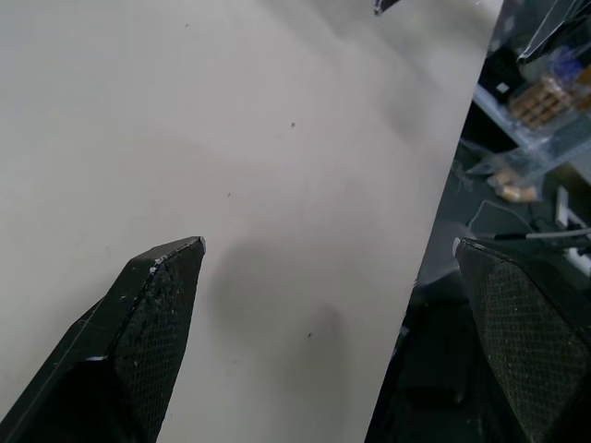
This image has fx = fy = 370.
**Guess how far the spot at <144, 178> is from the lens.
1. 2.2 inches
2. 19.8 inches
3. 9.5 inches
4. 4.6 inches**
4

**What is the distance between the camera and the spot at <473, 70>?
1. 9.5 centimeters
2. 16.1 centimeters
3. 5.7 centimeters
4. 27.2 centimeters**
4

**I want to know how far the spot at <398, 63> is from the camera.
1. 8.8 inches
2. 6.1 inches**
1

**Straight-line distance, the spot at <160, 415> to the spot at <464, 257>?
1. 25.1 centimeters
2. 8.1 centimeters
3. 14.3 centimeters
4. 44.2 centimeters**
2

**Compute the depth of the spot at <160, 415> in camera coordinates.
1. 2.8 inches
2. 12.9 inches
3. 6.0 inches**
1

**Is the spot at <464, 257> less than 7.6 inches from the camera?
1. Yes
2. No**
1

